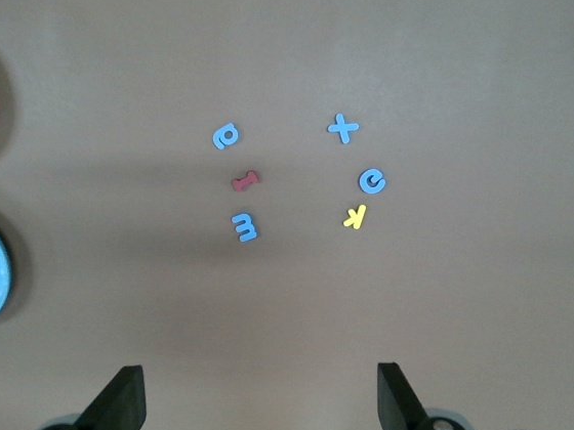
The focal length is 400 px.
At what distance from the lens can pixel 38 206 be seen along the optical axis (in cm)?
54.1

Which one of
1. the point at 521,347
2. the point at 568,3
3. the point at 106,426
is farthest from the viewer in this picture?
the point at 521,347

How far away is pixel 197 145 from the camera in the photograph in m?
0.518

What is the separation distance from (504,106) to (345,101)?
19.7cm

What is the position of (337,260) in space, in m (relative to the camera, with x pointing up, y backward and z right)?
(-0.062, -0.540, 0.069)

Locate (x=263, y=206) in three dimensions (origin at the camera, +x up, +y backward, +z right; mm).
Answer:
(11, -531, -31)

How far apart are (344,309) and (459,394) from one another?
22.0 centimetres

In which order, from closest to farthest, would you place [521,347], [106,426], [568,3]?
[106,426], [568,3], [521,347]

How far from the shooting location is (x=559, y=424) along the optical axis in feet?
1.895

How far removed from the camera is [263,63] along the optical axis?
0.494 m

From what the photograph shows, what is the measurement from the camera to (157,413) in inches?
23.68

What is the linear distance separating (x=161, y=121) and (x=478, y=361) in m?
0.552

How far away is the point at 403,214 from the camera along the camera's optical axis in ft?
1.720

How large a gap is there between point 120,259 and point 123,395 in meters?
0.462

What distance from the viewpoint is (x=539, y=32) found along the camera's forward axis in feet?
1.550

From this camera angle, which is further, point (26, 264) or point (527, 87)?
point (26, 264)

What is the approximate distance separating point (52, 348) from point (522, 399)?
27.62 inches

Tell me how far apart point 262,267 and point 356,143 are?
208 millimetres

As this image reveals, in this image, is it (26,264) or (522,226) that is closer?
(522,226)

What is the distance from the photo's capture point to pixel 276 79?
498 mm

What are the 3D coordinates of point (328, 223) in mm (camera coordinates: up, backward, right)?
(-12, -532, 56)

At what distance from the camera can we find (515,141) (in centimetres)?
49.9

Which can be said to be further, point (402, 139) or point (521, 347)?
point (521, 347)
